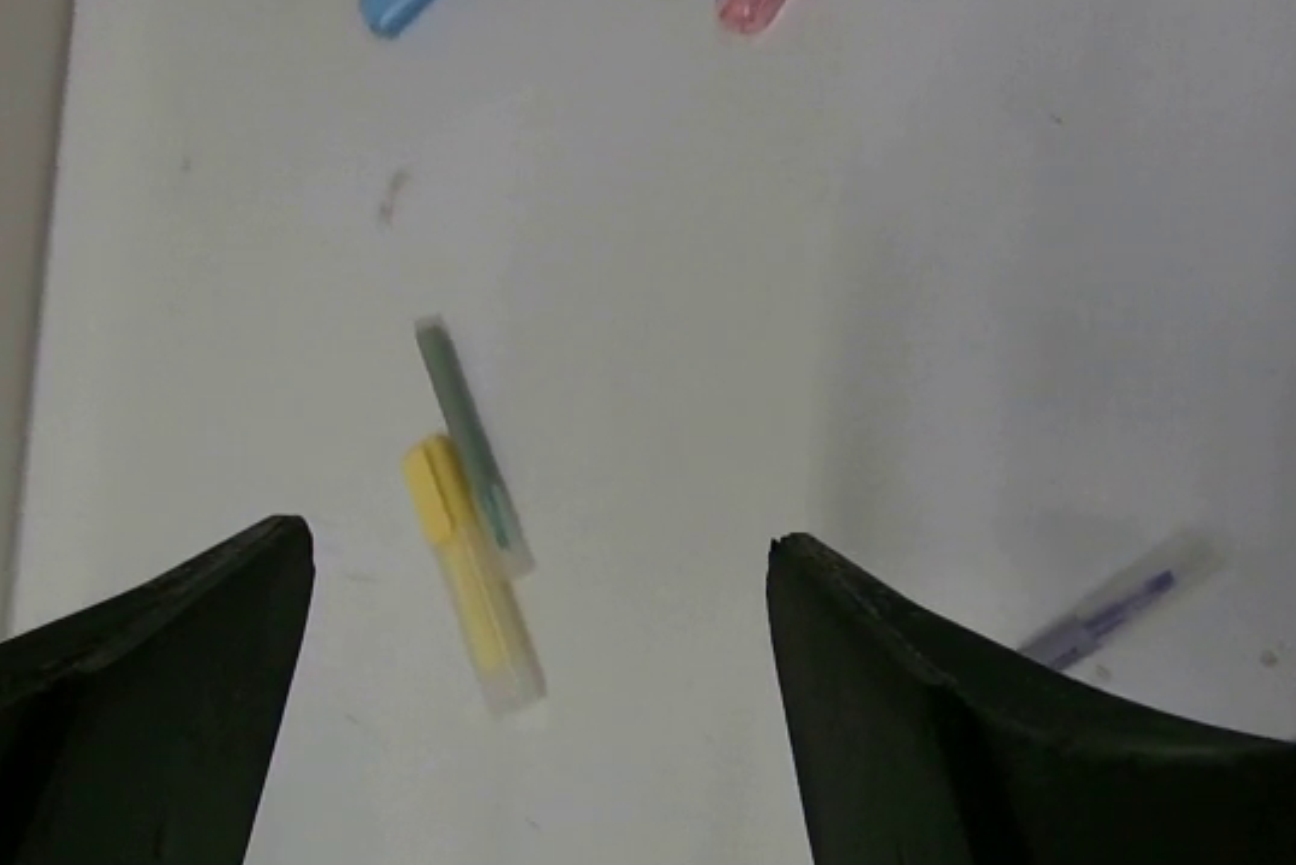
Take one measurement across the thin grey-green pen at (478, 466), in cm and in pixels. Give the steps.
Actual span ≈ 12.0 cm
Edges: (424, 318), (518, 574)
Apparent span = sqrt((518 - 424)^2 + (574 - 318)^2) = 273 px
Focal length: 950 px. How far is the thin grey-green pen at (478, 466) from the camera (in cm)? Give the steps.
Depth = focal length * actual span / apparent span = 950 * 12.0 / 273 = 41.8 cm
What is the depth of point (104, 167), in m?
0.57
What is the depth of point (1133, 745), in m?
0.07
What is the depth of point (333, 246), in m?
0.45
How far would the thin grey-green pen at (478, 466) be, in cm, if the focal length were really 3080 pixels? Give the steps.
Depth = focal length * actual span / apparent span = 3080 * 12.0 / 273 = 135.4 cm
